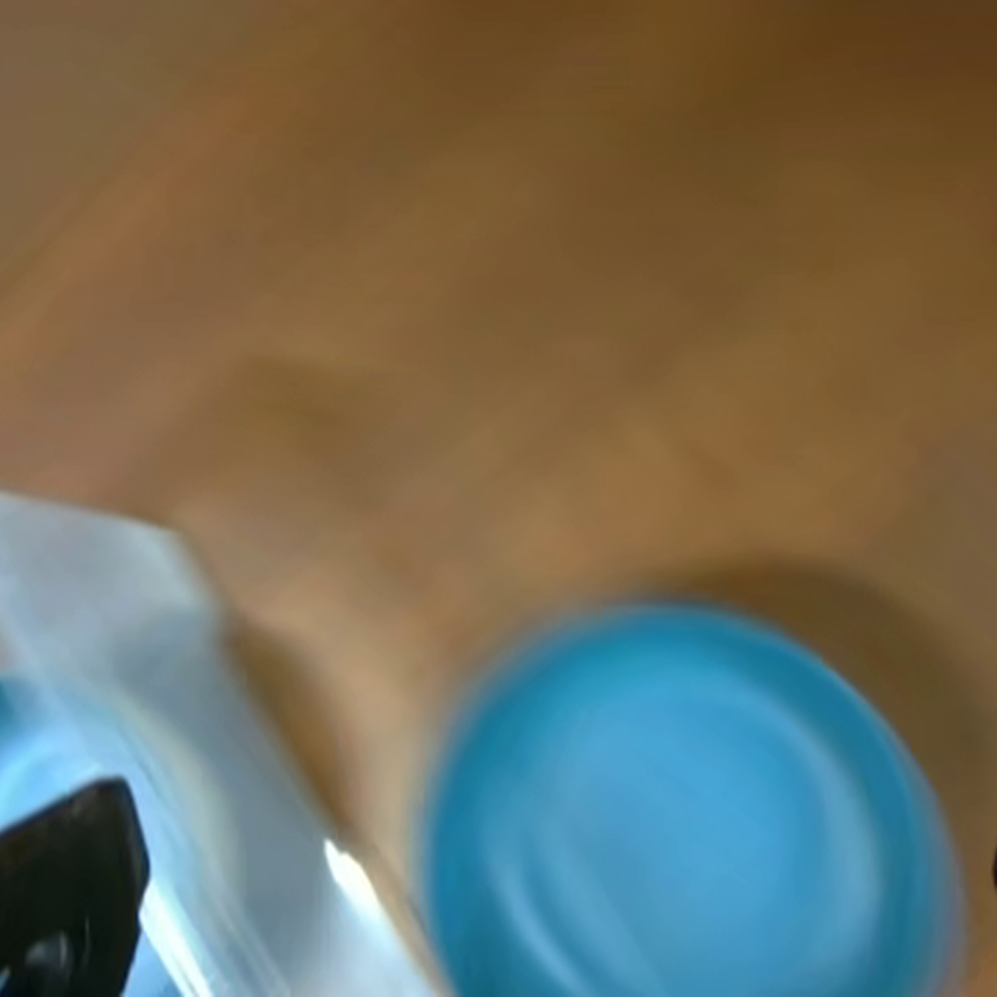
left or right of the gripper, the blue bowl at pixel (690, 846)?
right

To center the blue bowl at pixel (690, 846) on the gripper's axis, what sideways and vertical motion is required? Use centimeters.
4.0 right, then 21.8 down

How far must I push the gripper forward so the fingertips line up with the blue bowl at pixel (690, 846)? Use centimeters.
20.9

